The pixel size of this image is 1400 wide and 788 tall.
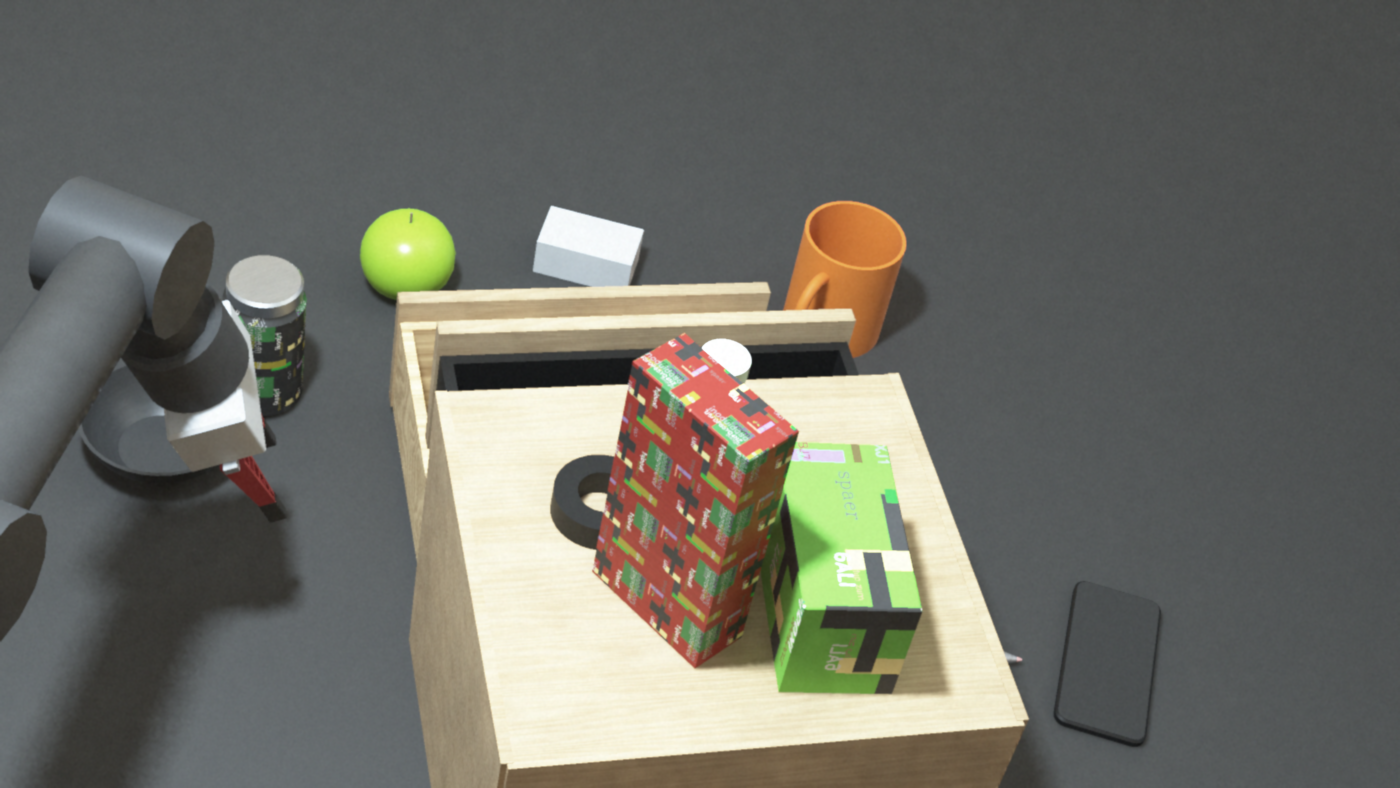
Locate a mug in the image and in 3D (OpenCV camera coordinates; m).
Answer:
(843, 283), at (0.118, -0.091, 1.786)

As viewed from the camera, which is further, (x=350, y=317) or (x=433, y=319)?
(x=350, y=317)

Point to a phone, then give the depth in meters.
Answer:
[1108,664], 1.647 meters

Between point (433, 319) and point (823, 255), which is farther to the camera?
point (823, 255)

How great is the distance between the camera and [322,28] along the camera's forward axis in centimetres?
205.2

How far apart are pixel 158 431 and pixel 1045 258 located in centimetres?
81.3

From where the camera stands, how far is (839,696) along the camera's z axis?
49.92 inches

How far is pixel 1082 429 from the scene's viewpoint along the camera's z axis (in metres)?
1.835

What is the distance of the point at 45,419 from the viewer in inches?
43.98

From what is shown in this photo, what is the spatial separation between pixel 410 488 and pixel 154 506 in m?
0.190

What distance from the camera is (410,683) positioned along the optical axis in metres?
1.541

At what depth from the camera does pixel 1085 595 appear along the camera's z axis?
1692 mm

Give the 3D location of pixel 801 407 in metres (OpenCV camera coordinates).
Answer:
(0.067, 0.009, 1.431)

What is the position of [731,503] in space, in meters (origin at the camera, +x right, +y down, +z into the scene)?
(0.017, 0.059, 1.166)

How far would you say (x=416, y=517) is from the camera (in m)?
1.602

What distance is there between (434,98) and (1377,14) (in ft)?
3.474

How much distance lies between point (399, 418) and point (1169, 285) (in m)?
0.740

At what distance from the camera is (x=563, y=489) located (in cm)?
132.1

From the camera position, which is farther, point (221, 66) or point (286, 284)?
point (221, 66)
